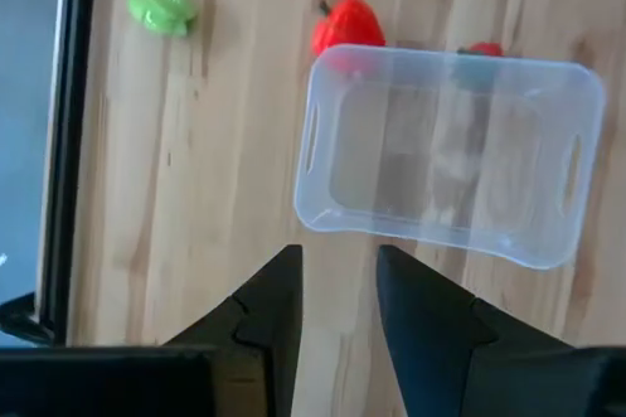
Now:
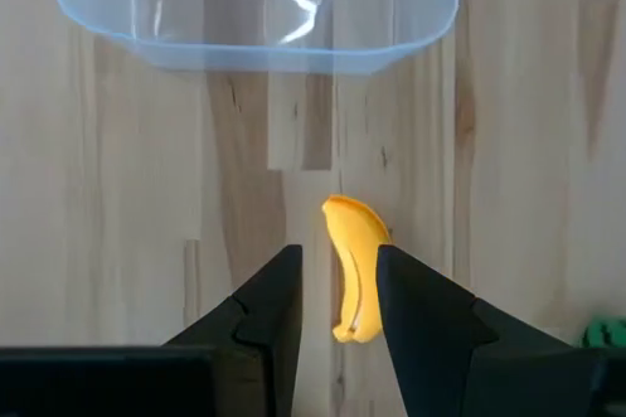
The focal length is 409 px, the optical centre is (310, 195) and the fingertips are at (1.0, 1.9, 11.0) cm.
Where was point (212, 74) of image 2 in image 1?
[376, 234]
